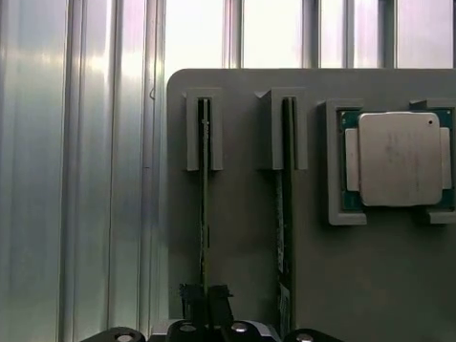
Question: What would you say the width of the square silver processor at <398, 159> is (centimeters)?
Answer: About 3.8 cm.

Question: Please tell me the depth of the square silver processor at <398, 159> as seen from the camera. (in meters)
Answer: About 0.170 m.

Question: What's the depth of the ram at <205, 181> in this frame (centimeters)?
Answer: About 16.2 cm.

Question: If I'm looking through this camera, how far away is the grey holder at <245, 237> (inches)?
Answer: About 7.1 in.

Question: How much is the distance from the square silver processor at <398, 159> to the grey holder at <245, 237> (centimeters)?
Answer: About 7.8 cm.

